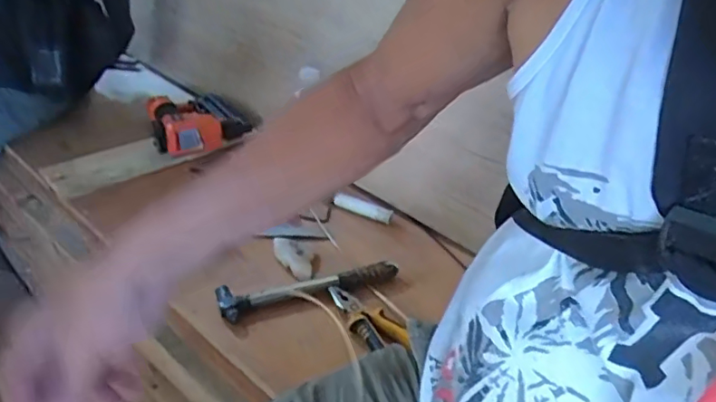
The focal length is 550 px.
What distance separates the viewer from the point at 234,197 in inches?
16.04

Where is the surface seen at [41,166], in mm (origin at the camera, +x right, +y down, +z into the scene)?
(-500, -55, 865)

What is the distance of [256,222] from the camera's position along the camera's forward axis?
0.427m

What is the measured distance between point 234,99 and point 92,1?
0.280m

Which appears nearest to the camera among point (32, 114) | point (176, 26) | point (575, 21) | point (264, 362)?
point (575, 21)

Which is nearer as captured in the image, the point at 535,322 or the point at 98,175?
the point at 535,322

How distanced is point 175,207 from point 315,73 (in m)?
0.511

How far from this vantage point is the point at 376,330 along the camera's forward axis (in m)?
0.638

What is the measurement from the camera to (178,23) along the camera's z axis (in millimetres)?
1058

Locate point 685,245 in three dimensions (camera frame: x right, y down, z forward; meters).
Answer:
(0.116, 0.016, 0.195)

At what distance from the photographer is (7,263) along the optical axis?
1046mm

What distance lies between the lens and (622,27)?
20.0cm

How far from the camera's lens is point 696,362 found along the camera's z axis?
0.227 m

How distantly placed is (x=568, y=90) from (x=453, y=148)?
1.706 feet

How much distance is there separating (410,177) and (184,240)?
0.437m

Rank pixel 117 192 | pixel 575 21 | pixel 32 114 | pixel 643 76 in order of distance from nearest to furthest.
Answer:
pixel 643 76 → pixel 575 21 → pixel 117 192 → pixel 32 114

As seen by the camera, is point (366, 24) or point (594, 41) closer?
point (594, 41)

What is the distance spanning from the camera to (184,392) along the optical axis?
2.330ft

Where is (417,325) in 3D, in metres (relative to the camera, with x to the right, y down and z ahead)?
(0.049, 0.103, 0.453)

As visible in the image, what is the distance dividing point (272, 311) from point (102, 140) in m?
0.544

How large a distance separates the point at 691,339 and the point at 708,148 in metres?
0.092

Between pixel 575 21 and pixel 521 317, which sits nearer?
pixel 575 21

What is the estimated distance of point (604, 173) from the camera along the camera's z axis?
218 millimetres
